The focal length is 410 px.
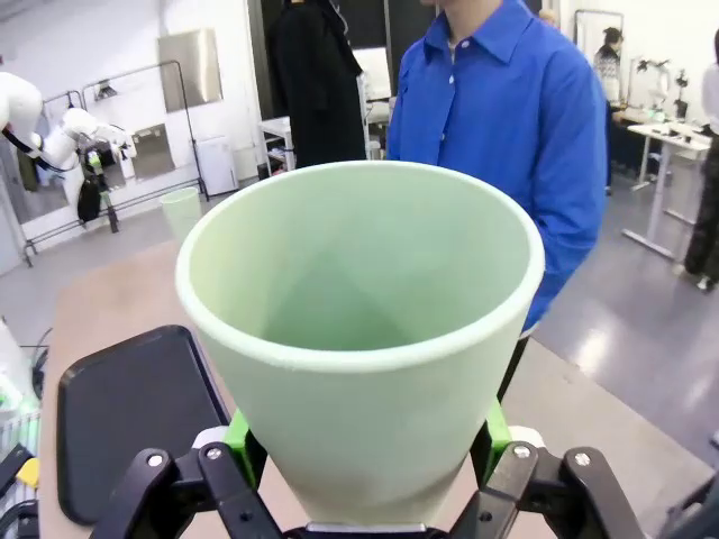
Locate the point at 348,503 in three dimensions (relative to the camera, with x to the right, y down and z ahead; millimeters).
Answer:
(-4, 59, 98)

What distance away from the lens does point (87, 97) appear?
287.7 cm

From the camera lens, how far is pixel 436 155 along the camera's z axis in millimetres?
631

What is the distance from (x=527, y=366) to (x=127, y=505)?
1819 mm

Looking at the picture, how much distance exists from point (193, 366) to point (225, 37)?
3.979 m

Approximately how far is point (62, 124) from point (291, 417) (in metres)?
1.228

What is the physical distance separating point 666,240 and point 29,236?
18.943 ft

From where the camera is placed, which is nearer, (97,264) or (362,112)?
(362,112)

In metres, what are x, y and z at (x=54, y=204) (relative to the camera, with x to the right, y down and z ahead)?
(-3.062, -0.777, 3.171)

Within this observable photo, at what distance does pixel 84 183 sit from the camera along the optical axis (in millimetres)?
3127

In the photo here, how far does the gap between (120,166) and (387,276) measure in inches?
165.36

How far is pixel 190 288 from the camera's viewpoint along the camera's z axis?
7.5cm

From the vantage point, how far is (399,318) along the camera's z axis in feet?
0.446

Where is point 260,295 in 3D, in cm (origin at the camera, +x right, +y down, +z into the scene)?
(-2.9, 0.4, 11.4)

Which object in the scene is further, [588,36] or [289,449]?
[588,36]

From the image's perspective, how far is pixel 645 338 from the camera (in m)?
1.743

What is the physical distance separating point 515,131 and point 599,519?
56.1 centimetres

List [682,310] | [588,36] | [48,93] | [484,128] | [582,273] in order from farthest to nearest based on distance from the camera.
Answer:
[588,36]
[48,93]
[582,273]
[682,310]
[484,128]

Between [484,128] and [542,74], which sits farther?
[484,128]

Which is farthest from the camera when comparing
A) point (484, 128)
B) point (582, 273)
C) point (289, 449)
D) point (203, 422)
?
point (582, 273)

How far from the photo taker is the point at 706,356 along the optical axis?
5.096 feet

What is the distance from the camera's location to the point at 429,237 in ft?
0.382

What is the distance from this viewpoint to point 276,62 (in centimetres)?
214.5
